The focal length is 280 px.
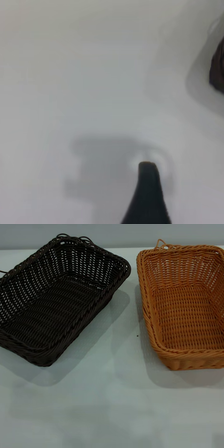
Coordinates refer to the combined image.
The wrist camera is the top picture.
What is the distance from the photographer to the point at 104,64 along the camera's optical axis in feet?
1.551

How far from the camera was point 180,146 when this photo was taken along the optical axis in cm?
44.7

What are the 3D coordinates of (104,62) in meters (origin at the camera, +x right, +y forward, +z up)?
(-0.012, 0.473, 0.082)

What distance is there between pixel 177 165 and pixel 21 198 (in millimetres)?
248

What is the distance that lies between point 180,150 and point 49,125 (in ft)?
0.700

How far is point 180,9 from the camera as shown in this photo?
0.477m

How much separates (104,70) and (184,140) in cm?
17.1

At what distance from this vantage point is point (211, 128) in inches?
17.61

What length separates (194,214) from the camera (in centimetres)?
43.1

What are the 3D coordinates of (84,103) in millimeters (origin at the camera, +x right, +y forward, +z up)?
(-44, 466, 14)

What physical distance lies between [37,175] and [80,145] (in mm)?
82

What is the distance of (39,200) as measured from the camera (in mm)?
448

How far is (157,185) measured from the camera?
4.06 inches

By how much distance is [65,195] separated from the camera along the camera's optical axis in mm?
447

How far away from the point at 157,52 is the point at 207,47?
81mm

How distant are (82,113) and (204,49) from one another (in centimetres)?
22.4

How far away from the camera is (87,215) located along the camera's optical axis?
441 millimetres

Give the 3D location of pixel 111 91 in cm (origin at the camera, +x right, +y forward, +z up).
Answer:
(-0.1, 46.6, 3.4)
